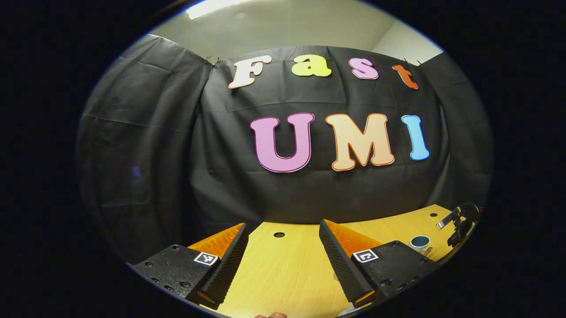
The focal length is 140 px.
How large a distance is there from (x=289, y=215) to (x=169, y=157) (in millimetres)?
722

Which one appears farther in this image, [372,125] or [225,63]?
[225,63]

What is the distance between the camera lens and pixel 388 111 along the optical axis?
0.57m

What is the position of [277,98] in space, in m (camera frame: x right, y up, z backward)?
(-0.030, 0.386, -0.695)

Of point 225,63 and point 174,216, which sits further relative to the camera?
point 225,63

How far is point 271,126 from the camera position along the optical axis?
0.67 m

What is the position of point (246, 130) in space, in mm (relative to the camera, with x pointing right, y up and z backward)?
(-186, 184, -705)

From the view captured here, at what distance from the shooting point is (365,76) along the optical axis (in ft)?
1.99

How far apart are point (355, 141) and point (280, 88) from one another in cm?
51.6

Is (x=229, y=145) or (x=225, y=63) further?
(x=225, y=63)

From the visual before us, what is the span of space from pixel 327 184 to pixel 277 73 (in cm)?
78.9

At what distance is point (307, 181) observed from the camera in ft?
2.15

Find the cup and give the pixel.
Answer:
(419, 243)

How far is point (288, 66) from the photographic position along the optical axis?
2.335 feet

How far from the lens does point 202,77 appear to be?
2.547 feet

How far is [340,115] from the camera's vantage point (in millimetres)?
620

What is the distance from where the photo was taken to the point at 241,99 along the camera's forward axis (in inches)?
28.95

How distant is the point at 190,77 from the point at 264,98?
0.62 m
